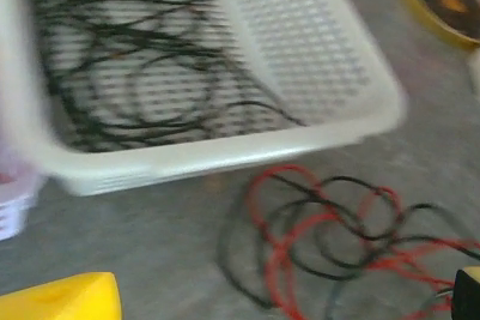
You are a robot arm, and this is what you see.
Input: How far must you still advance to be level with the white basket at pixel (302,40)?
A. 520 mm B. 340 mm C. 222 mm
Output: B.
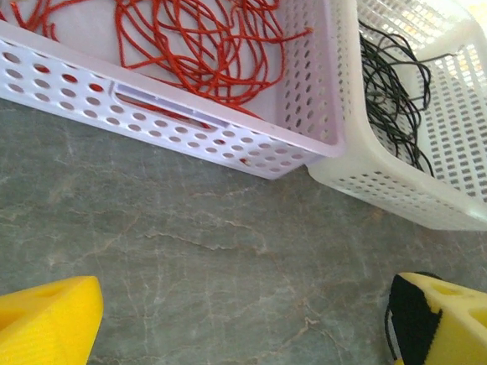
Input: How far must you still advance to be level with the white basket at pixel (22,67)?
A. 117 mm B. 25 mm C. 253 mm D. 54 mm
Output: A.
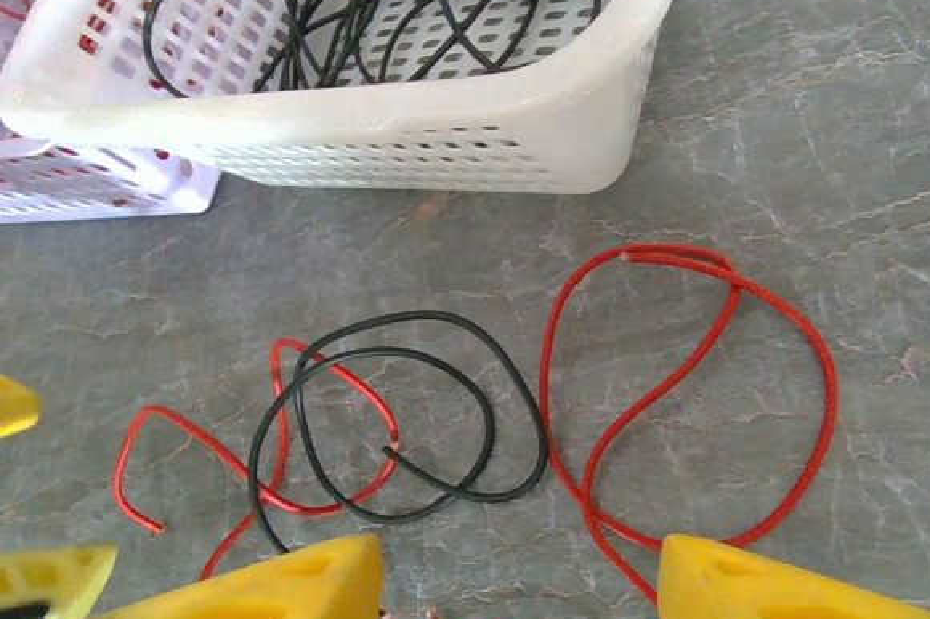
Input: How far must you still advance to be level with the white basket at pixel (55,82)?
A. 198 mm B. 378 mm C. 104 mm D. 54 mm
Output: A.
